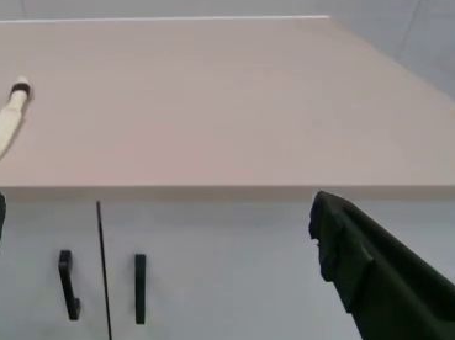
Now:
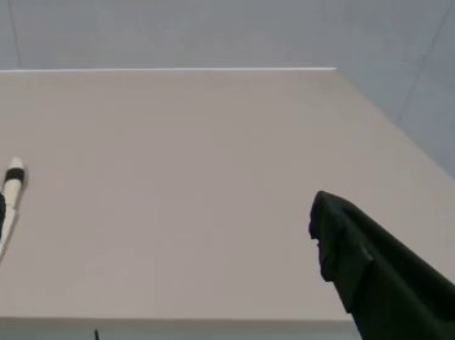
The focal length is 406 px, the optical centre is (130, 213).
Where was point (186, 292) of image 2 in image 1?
[185, 168]
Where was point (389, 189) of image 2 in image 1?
[378, 97]
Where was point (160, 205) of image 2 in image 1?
[160, 109]
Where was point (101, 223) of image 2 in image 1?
[104, 122]
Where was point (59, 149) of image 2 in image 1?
[63, 73]
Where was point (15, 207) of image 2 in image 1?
[21, 111]
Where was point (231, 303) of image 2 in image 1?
[227, 175]
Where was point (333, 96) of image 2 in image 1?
[325, 34]
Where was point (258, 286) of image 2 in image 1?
[253, 163]
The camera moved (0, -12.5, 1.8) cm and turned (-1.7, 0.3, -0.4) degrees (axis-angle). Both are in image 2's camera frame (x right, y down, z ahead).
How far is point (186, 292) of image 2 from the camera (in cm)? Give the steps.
Same point in image 1: (185, 168)
Lens distortion: small
Without the rotation = (185, 168) rotated by (1.7, -0.3, 0.4) degrees = (183, 156)
Shift in y = 156 - 292 = -136 px
Pixels from centre = 156 - 213 = -57 px
Depth = (focal length * move down - pixels from centre * move ahead) / shift = (406 * (-12.5) - (-57) * 1.8) / (-136) = (-5075 - (-102.6)) / (-136) = -4972.4 / (-136) = 36.6 cm
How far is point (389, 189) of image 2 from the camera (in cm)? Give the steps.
Same point in image 1: (378, 97)
Lens distortion: small
Without the rotation = (378, 97) rotated by (1.7, -0.3, 0.4) degrees = (378, 86)
Shift in y = 86 - 189 = -103 px
Pixels from centre = 86 - 213 = -127 px
Depth = (focal length * move down - pixels from centre * move ahead) / shift = (406 * (-12.5) - (-127) * 1.8) / (-103) = (-5075 - (-228.6)) / (-103) = -4846.4 / (-103) = 47.1 cm
